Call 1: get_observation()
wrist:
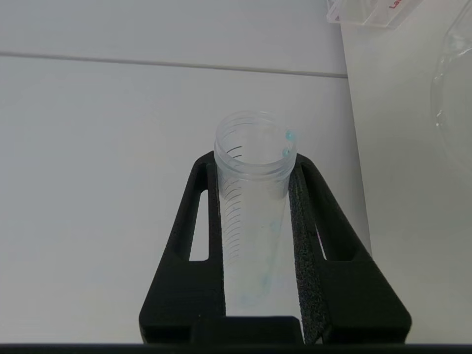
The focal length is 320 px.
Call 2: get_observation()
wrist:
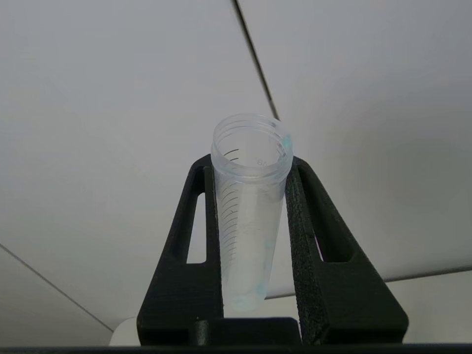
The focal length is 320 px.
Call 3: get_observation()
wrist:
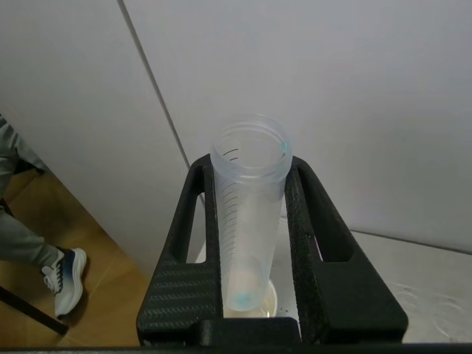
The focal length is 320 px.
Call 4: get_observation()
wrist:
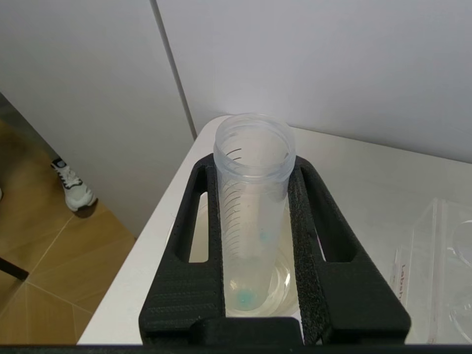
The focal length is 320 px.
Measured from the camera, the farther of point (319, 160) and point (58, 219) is point (58, 219).
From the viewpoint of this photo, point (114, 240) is 44 inches away.
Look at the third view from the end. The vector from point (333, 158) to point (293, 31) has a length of 5 inches.
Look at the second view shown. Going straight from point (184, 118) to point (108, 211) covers 7 inches.
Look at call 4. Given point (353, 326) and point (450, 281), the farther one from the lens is point (450, 281).
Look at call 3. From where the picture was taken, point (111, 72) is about 15 inches away.
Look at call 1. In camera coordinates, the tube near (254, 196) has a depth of 5 inches.
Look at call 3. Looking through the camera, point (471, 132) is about 11 inches away.
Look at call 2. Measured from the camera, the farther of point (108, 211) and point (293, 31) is point (108, 211).
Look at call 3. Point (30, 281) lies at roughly 56 inches from the camera.
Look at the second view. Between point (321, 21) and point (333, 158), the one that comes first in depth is point (321, 21).
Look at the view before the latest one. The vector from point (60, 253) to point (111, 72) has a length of 47 inches.
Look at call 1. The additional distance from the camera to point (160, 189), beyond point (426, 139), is 2 inches.
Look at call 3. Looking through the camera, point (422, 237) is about 17 inches away.
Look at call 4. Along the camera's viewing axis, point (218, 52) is 11 inches out.
